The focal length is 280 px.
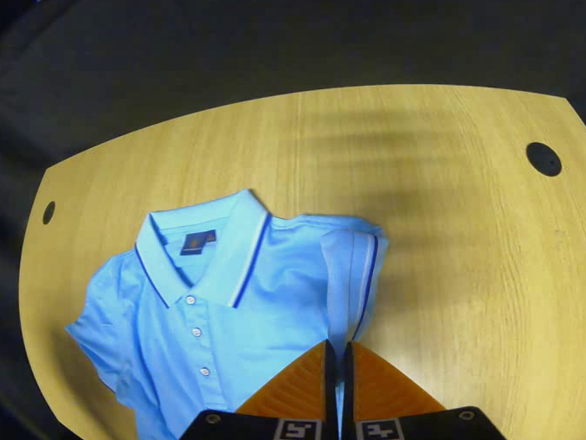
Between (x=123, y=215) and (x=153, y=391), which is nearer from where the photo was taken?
(x=153, y=391)

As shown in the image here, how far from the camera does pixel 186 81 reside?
30.3 centimetres

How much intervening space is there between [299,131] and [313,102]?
0.058 m

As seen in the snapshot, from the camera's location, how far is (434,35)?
20.7cm

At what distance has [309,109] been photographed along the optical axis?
32.9 centimetres

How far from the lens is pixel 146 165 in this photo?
1.194ft

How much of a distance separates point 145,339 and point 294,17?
1.333ft

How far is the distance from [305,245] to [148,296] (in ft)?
0.618

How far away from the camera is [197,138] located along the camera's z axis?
0.357 metres

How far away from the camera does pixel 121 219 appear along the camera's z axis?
0.336 meters

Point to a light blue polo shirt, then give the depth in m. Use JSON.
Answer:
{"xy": [213, 311], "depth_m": 0.243}

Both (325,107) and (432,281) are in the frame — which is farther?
(325,107)

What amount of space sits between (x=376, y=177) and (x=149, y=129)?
1.232 ft

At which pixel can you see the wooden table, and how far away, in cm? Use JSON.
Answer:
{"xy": [499, 268], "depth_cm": 20.0}

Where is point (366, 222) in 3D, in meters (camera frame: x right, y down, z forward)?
(0.068, 0.002, 0.251)

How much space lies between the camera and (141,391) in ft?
0.744

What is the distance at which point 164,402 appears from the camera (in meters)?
0.217

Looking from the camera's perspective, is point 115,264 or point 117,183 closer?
point 115,264

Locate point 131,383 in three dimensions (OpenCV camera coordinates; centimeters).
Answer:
(-20.4, 21.3, 23.3)
